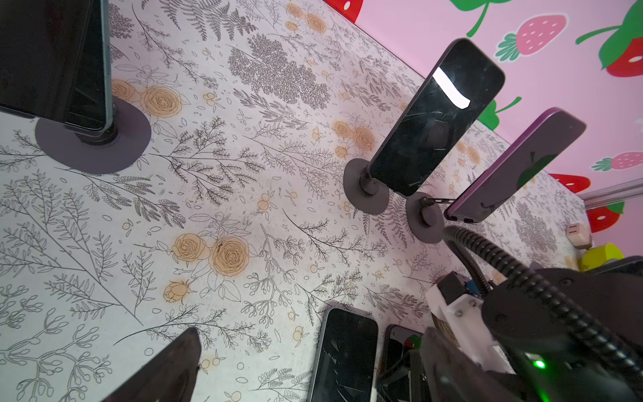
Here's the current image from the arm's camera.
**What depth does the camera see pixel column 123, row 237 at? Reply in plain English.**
I'd say 8.2 inches.

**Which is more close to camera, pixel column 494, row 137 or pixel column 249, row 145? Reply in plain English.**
Looks like pixel column 249, row 145.

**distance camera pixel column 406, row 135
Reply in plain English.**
9.8 inches or so.

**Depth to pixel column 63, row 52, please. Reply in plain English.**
Close to 5.8 inches.

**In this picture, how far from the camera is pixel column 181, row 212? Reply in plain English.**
Depth: 9.2 inches.

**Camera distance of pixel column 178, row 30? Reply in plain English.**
Pixel column 178, row 30 sits about 11.5 inches away.

